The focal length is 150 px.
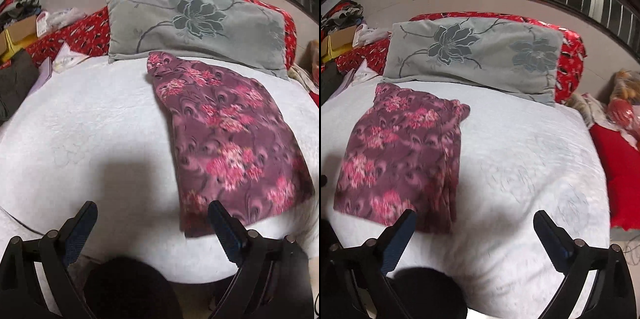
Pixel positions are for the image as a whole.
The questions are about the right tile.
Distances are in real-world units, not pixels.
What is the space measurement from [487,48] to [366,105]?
0.409 meters

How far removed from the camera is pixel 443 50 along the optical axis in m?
0.388

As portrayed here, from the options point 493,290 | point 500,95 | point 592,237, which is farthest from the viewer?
point 500,95

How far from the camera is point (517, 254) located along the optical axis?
0.176m

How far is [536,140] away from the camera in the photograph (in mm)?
315

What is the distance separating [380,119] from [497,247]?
0.298 metres

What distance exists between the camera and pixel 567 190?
0.244 metres

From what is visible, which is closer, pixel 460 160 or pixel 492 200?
pixel 492 200

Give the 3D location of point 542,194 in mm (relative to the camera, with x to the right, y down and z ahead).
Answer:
(105, 58, 233)

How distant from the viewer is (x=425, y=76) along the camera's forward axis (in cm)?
44.7

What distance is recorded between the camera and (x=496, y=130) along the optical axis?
0.321 m

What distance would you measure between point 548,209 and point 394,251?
0.732ft

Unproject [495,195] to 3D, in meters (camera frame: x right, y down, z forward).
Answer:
(0.023, 0.055, 0.227)

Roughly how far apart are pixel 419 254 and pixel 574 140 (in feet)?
1.382

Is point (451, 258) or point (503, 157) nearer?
point (451, 258)

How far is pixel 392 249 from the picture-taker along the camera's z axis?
6.3cm

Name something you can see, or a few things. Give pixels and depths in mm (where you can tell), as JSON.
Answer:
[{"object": "white cover", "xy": [520, 159], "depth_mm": 275}, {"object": "red cloth", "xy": [627, 177]}]

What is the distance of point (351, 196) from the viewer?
0.159 m
